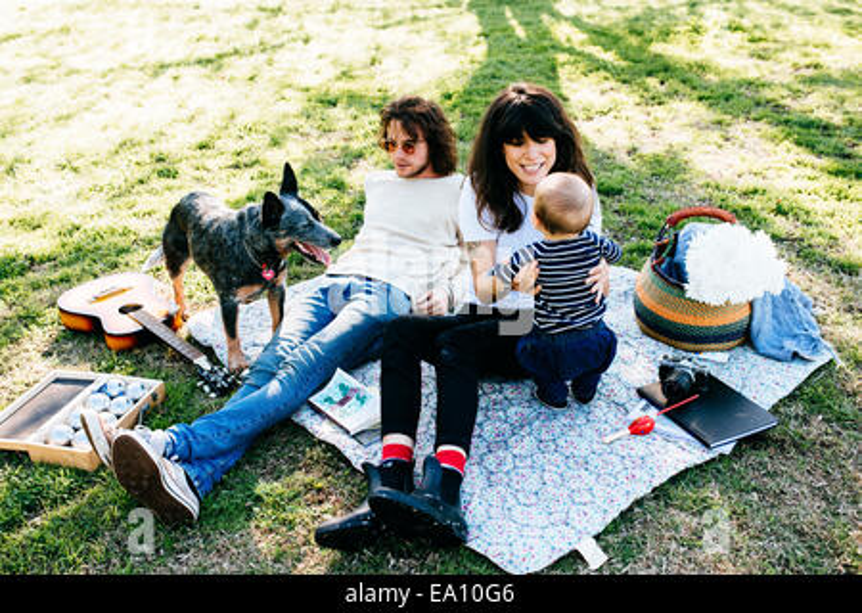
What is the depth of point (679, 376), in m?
3.227
